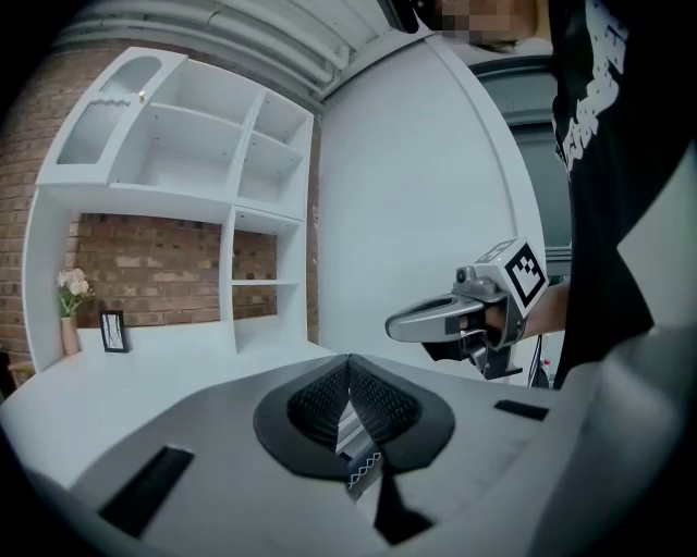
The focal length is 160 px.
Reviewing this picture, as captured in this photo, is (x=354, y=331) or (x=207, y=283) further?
(x=354, y=331)

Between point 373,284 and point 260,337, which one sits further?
point 373,284

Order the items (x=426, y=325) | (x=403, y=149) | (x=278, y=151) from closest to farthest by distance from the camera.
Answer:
(x=426, y=325), (x=278, y=151), (x=403, y=149)

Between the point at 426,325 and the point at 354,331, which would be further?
the point at 354,331

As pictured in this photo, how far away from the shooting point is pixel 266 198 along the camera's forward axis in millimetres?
762

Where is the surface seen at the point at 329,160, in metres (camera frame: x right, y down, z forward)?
(-0.123, -0.857, 1.053)

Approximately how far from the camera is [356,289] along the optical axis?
0.891 metres

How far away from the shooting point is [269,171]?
2.375 feet

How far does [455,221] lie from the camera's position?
21.70 inches

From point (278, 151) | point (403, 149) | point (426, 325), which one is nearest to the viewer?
point (426, 325)

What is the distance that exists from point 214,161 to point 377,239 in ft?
2.902

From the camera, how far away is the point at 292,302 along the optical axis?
2.271ft

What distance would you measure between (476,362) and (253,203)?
26.86 inches

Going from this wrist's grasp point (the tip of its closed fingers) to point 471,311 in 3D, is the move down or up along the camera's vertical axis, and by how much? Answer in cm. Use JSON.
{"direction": "up", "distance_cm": 2.1}

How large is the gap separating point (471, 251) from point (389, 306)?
1.377ft

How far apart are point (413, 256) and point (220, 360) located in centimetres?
82.0

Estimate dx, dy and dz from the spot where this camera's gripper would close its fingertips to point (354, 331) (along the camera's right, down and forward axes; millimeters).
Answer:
(38, 254, 784)

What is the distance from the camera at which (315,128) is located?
3.552 ft

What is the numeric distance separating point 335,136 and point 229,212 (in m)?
1.054

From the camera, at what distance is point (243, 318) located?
740 millimetres

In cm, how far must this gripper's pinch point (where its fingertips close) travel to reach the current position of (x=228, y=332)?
51.9

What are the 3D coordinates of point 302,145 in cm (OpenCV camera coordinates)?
(-22.4, -67.3, 68.9)

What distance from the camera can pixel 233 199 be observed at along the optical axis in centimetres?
44.7

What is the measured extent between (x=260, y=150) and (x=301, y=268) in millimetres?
564

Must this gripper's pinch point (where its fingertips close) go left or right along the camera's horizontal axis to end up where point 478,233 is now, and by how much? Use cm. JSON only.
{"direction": "right", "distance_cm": 47.8}

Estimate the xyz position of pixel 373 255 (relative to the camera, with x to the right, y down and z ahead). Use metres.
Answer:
(0.135, -0.110, 0.819)

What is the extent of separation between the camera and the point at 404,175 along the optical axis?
688mm
